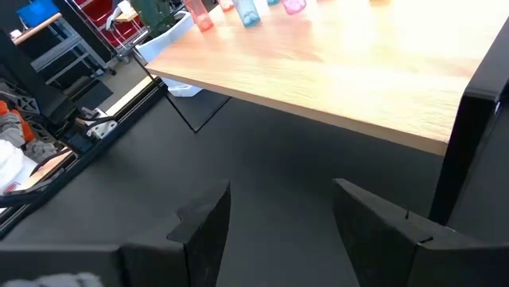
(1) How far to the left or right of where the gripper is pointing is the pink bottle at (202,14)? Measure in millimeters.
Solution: left: 88 mm
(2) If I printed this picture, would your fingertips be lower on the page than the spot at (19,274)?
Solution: no
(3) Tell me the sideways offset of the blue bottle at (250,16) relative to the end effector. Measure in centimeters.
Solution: left: 1.8 cm
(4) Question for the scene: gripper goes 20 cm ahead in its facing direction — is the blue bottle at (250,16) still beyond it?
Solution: yes
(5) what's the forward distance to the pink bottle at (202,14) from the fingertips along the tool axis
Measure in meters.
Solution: approximately 0.315 m
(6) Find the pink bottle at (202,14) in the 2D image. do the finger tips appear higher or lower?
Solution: lower
